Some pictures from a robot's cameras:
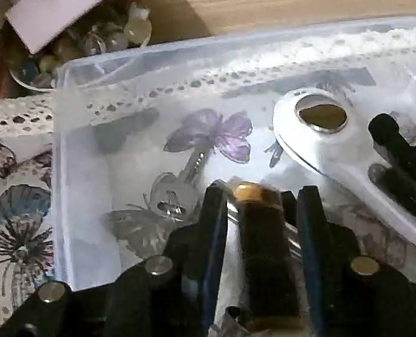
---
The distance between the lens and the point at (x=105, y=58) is 7 inches.
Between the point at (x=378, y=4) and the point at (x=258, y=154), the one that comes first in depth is the point at (x=258, y=154).
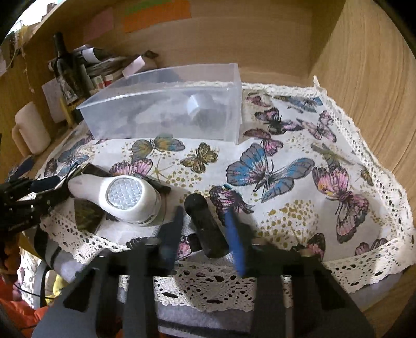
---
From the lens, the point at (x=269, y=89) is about 12 inches away.
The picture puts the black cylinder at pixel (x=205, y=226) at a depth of 4 inches.
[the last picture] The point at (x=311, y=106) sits 10 inches from the camera.
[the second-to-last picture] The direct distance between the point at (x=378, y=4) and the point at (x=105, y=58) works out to 12 inches.
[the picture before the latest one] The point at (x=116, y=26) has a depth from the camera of 9 inches.
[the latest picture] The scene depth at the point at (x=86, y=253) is 4 inches.
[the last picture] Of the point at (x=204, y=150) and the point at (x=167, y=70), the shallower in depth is the point at (x=204, y=150).
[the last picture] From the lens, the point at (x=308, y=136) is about 8 inches away.
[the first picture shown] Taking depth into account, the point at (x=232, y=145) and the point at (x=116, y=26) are 4 inches apart.
